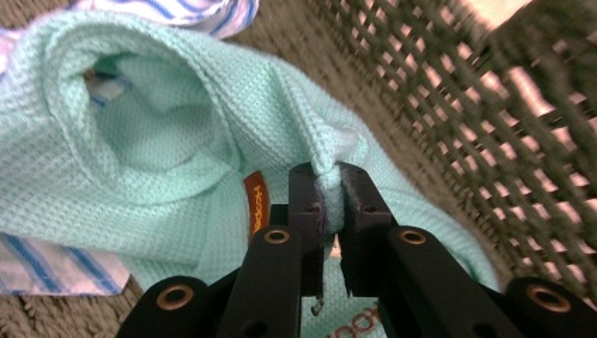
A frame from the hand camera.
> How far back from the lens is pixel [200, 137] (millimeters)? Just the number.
117
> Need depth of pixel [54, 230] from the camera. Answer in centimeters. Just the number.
9.1
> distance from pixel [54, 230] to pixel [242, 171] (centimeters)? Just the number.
6.1
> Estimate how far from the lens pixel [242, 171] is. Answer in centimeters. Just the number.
11.7
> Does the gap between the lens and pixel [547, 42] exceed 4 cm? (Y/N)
Y
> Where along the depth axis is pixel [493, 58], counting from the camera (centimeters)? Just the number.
9.8
